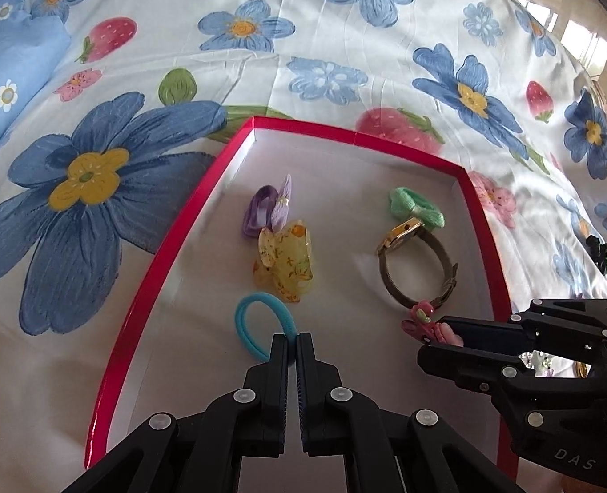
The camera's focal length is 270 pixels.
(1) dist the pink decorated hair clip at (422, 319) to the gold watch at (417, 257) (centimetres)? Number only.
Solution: 6.7
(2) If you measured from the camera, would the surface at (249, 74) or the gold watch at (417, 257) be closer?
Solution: gold watch at (417, 257)
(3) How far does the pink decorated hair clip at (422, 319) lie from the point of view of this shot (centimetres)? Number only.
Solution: 13.0
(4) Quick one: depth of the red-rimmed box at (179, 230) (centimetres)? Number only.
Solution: 15.1
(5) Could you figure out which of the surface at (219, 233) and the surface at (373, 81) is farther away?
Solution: surface at (373, 81)
